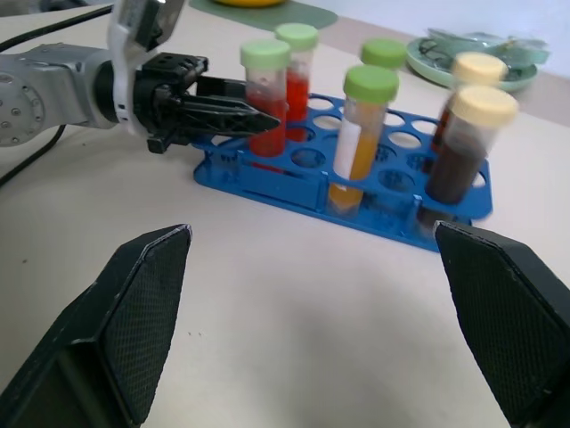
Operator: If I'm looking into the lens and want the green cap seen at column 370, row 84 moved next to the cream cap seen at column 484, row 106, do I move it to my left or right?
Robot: left
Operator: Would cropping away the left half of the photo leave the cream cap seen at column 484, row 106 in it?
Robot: yes
